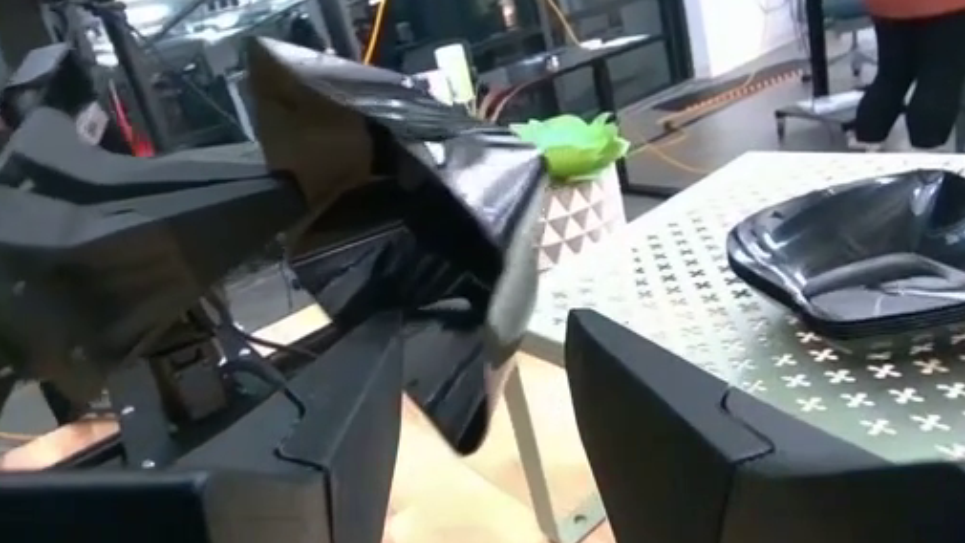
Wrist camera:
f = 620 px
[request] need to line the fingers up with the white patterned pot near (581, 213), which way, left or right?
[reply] Right
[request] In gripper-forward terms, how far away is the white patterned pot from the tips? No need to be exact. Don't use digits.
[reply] Three hundred twenty-five millimetres
